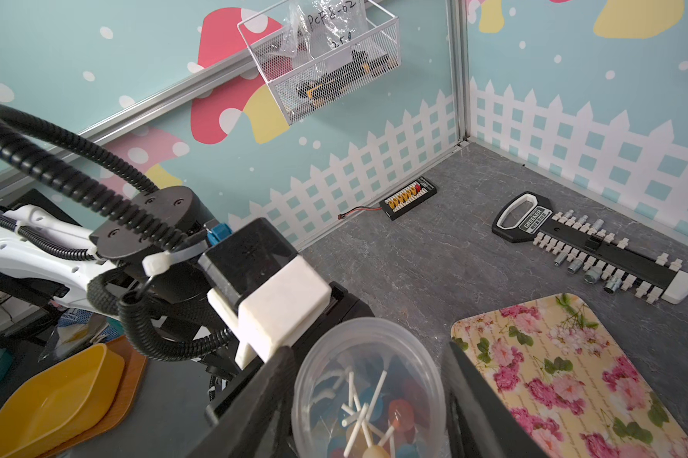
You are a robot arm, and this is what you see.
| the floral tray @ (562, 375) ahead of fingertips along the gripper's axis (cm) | 17.9 |
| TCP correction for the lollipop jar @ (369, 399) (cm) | 0.1 to the right and 1.1 down |
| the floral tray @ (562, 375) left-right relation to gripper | right |
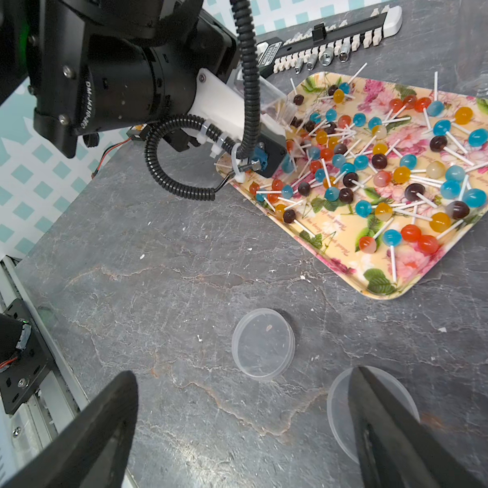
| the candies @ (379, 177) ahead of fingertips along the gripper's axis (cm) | 20.1 |
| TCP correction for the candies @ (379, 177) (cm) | 13.4 to the right and 1.7 up |
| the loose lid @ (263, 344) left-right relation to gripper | right |
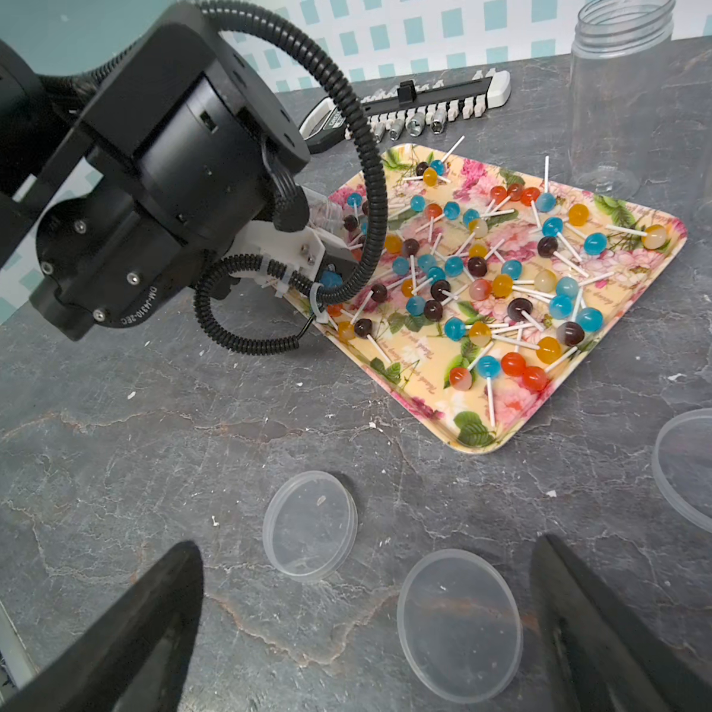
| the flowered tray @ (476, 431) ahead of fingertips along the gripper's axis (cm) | 12.9 |
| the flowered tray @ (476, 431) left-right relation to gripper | right |
